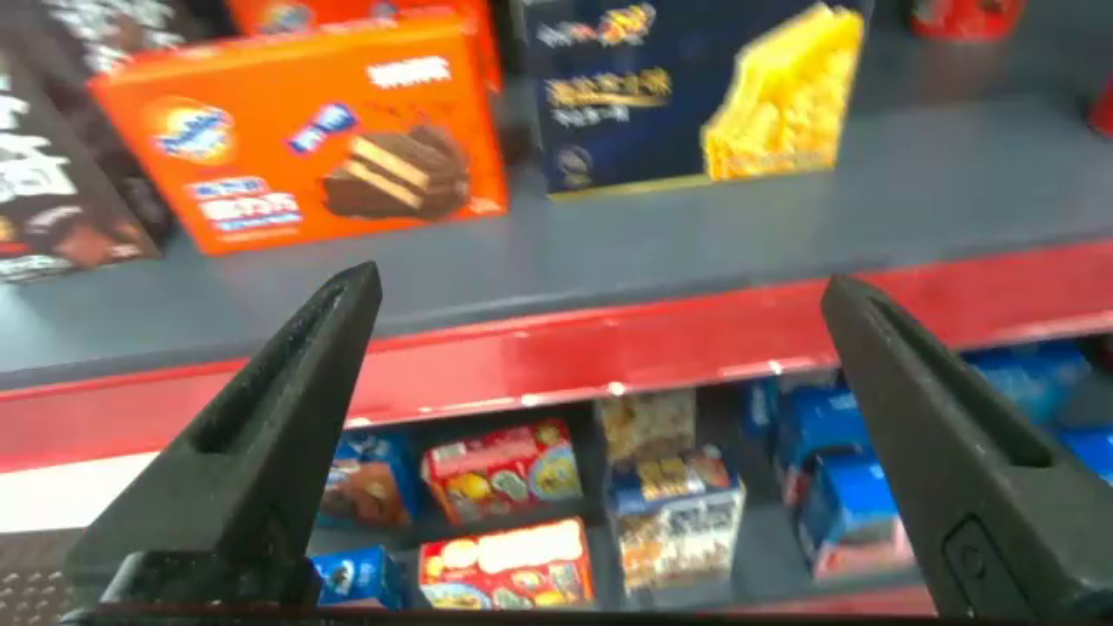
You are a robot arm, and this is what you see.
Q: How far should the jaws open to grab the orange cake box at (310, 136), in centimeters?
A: 10.5 cm
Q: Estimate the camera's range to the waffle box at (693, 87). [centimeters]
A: 28.3 cm
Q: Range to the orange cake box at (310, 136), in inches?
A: 10.8 in
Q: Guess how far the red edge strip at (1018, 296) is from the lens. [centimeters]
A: 26.0 cm
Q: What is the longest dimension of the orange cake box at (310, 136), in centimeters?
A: 17.4 cm
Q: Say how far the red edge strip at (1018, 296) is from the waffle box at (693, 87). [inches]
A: 7.2 in
